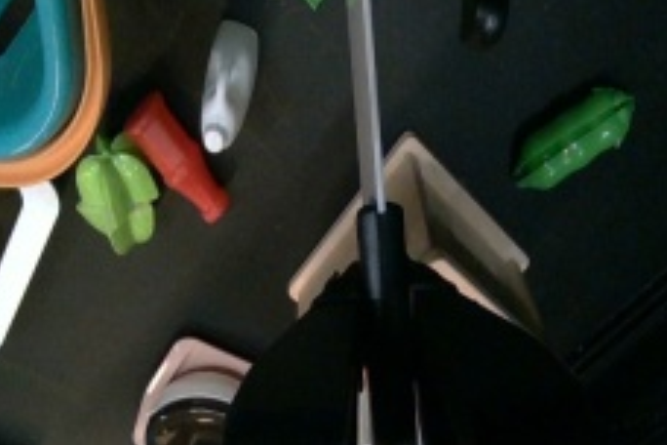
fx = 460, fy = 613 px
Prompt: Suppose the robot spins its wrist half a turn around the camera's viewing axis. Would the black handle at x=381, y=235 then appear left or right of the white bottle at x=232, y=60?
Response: Left.

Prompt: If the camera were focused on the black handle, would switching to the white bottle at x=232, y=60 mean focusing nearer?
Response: No.

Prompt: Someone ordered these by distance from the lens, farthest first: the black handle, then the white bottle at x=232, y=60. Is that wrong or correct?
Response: Wrong.

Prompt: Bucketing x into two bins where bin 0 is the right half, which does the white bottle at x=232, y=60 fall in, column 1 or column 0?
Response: Column 1.

